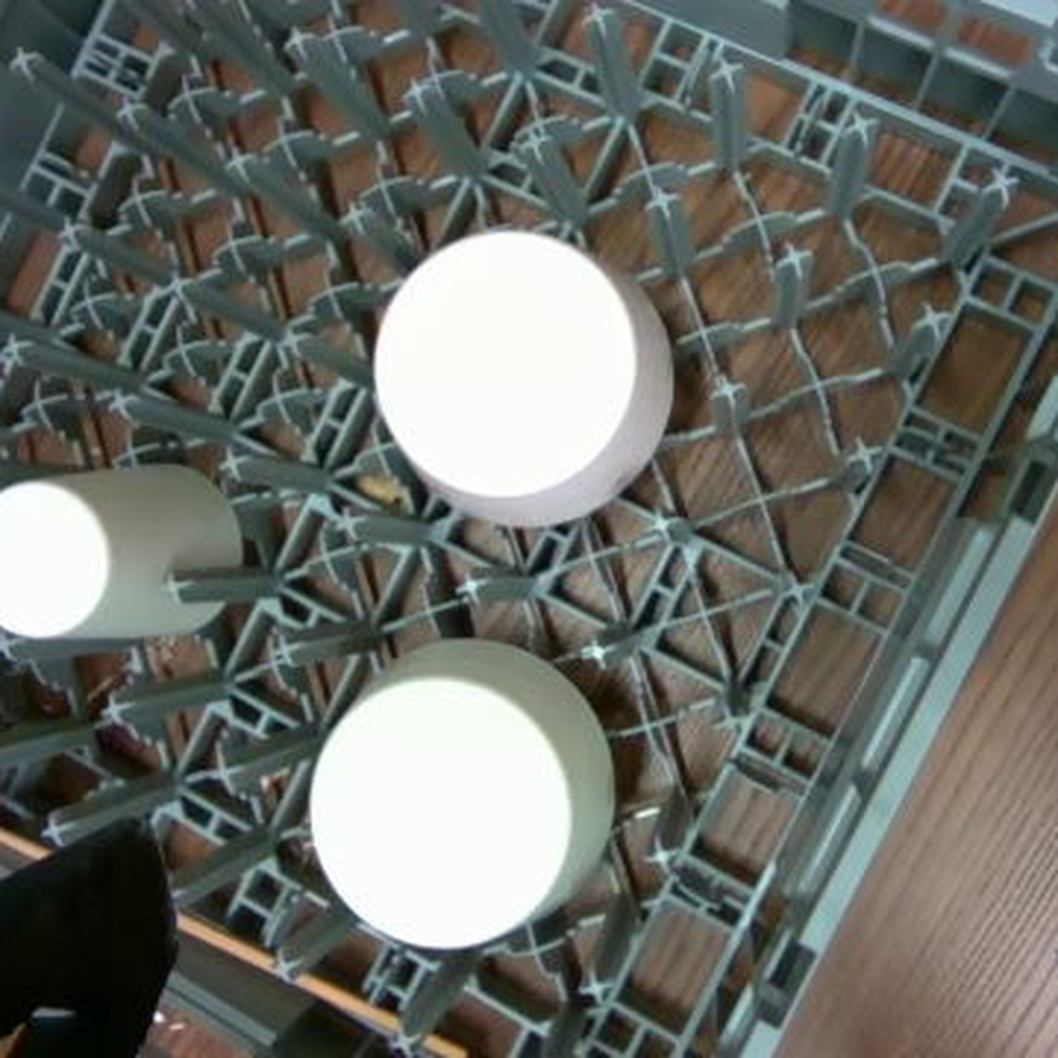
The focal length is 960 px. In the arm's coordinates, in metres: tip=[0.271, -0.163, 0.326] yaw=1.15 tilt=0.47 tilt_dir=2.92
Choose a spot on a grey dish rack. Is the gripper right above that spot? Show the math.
Grey dish rack: pixel (201, 160)
Spot straight below the gripper: (698, 625)
Error right in the image ≈ -0.224 m
Error up in the image ≈ 0.207 m
Image right, in the arm's axes = (cos(yaw), sin(yaw)) = (cos(1.15), sin(1.15)) = (0.408, 0.913)
Image up, in the arm's axes = (-sin(yaw), cos(yaw)) = (-0.913, 0.408)
Move = error right × image right + error up × image up = -0.224 × (0.408, 0.913) + 0.207 × (-0.913, 0.408) = (-0.280, -0.120) m
Goal = tip + move = (0.271, -0.163) + (-0.280, -0.120) = (-0.009, -0.283) m
Distance to move = √((-0.280)² + (-0.120)²) = 0.305 m
Lined up (within 0.02 m)? 0.305 ≥ 0.02, so no
